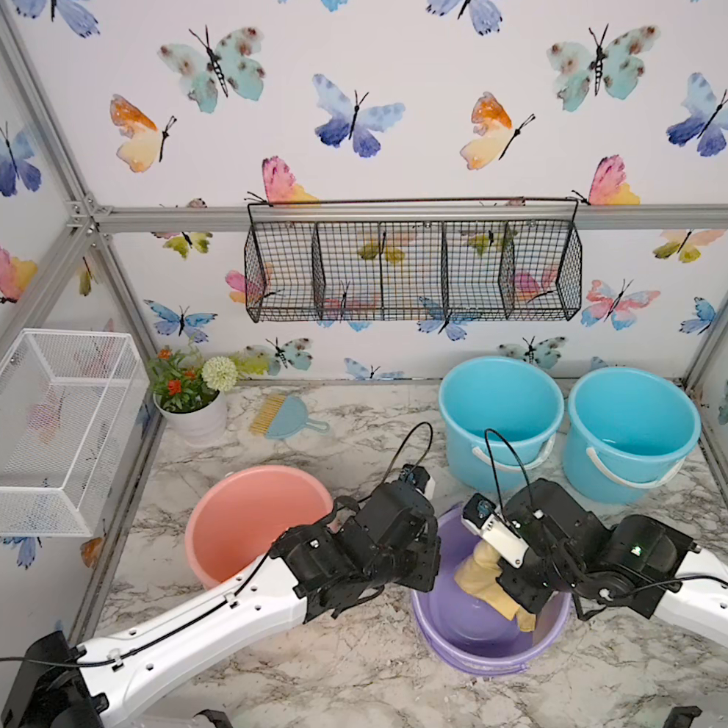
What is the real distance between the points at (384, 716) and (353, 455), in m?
0.488
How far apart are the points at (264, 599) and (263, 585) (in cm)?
1.2
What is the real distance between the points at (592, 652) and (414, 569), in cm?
38.7
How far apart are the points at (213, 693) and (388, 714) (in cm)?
26.5
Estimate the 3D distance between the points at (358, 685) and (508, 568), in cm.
34.6
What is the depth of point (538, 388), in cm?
97.0
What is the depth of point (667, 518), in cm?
101.9
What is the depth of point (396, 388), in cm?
123.5
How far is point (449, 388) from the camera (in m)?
0.977
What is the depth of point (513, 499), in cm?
60.0
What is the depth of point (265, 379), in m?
1.272
